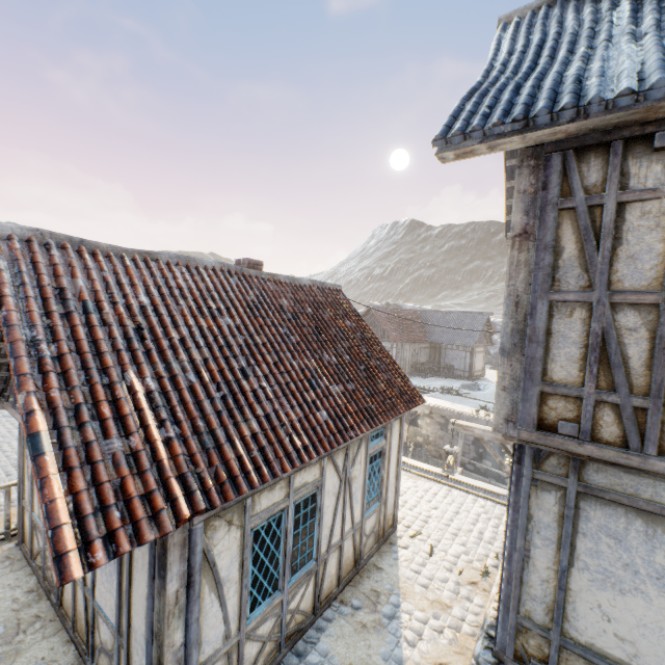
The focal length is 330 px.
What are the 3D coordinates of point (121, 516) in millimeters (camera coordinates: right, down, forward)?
(-1955, 1705, 3074)

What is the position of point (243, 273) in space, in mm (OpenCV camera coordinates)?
(-1950, -1288, 7297)

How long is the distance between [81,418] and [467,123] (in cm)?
494

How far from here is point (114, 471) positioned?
3.29m

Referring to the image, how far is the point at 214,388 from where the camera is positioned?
4762mm

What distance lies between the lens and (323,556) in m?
5.64

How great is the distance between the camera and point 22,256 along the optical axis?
13.8ft

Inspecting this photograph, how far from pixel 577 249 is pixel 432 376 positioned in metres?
27.6

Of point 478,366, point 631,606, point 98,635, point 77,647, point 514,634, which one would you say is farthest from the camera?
point 478,366

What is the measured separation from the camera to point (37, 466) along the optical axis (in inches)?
116

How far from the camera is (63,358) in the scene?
12.1 ft

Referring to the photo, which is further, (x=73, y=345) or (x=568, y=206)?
(x=73, y=345)

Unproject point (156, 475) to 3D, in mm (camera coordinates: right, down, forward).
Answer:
(-1856, 1506, 3504)

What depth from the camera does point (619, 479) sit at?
3.46 meters

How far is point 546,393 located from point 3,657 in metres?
8.06

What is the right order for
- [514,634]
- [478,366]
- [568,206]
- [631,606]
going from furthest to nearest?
[478,366] → [514,634] → [631,606] → [568,206]

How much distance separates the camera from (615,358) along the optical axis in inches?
118

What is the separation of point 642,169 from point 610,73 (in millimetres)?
902

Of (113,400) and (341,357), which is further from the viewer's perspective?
(341,357)

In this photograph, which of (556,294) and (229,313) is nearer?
(556,294)

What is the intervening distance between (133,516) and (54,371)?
1.76m

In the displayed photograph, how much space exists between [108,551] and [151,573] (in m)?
0.97

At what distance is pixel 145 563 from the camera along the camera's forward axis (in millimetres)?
3703
